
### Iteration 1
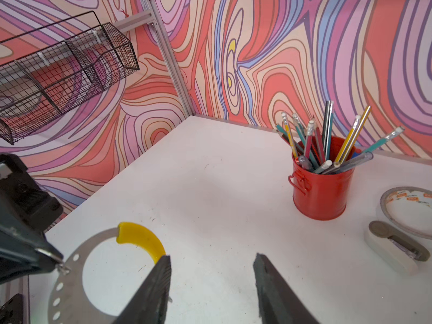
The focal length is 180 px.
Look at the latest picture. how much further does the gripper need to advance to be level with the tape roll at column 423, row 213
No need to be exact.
161 millimetres

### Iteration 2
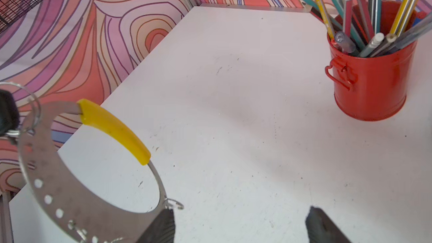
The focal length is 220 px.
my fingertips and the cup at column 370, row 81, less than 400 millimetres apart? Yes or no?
yes

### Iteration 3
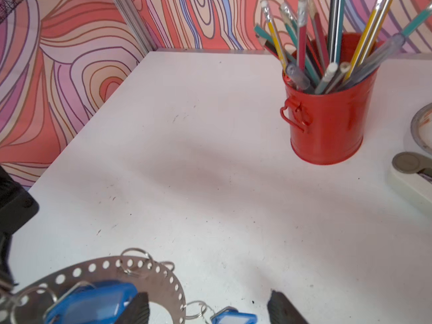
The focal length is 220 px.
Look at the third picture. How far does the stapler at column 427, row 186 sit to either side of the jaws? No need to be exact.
right: 228 millimetres
